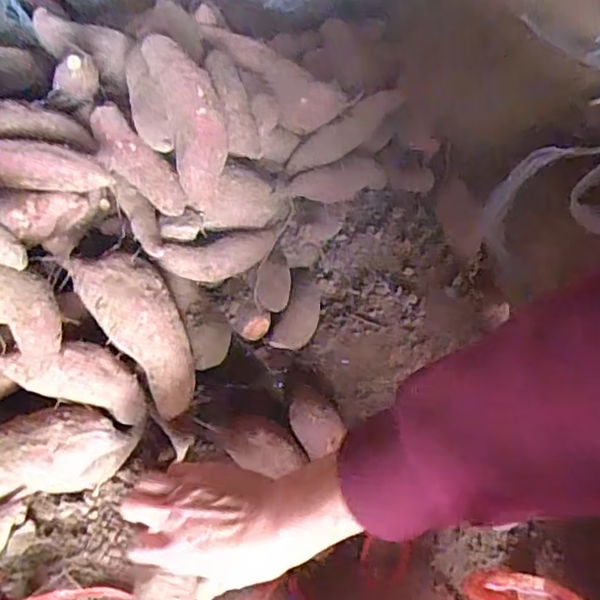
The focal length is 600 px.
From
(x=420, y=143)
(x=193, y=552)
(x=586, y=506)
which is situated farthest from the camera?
(x=420, y=143)

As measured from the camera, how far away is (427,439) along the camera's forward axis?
266 millimetres

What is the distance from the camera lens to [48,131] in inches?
18.66

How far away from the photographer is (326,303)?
0.585 metres

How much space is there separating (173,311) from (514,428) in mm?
314

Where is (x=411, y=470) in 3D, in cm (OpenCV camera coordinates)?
(5.1, 7.8, 27.6)

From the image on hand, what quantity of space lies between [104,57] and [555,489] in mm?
565

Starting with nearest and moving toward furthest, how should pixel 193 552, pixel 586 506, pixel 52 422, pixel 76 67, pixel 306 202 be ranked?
pixel 586 506 → pixel 193 552 → pixel 52 422 → pixel 76 67 → pixel 306 202

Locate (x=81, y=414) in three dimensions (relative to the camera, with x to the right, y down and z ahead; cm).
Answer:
(-16.5, 8.6, 45.3)

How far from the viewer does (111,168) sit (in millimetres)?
526

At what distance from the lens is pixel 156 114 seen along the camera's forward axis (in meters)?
0.514

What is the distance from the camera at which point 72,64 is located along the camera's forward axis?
506mm

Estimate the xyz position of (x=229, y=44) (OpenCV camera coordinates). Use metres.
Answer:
(-0.071, -0.258, 0.609)

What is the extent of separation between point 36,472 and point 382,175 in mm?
439

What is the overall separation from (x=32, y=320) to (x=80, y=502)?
0.166m

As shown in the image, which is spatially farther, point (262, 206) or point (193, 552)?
point (262, 206)

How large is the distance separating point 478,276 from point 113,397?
0.358m

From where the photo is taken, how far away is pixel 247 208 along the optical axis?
1.760 feet

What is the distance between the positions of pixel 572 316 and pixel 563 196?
1.477 feet

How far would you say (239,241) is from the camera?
539 mm

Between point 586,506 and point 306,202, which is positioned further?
point 306,202

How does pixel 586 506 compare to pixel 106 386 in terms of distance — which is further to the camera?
pixel 106 386

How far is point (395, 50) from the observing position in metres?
0.702
